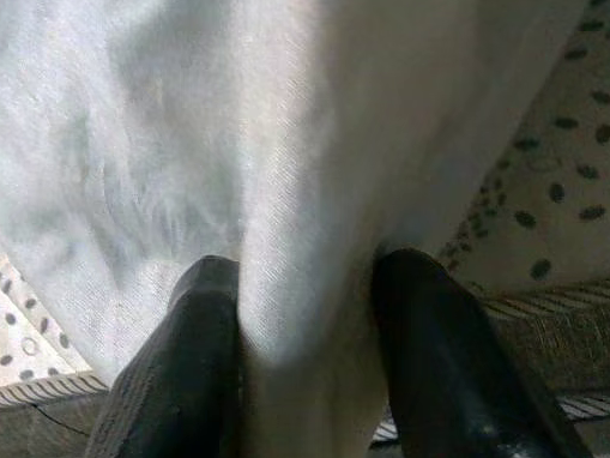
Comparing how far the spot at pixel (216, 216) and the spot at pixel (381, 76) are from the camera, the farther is the spot at pixel (216, 216).
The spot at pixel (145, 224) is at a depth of 103 millimetres.
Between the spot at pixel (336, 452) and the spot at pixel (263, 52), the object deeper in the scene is the spot at pixel (336, 452).
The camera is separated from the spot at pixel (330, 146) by 65 millimetres.
